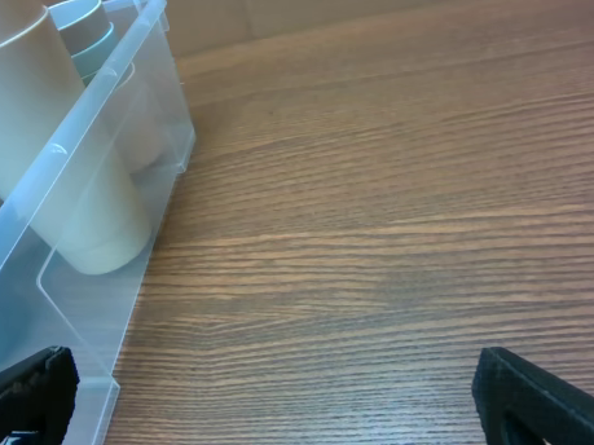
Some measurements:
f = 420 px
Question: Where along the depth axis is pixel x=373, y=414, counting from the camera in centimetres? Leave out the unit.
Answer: 21.2

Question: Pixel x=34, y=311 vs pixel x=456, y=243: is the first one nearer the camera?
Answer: Yes

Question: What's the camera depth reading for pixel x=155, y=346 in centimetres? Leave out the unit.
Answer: 26.2

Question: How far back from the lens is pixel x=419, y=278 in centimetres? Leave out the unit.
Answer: 26.1

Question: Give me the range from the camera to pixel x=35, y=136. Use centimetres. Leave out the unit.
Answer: 22.1

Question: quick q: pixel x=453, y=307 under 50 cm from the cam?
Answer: Yes

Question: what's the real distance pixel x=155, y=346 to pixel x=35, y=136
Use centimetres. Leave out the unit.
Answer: 14.4

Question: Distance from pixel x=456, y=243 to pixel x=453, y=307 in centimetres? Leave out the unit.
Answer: 4.7

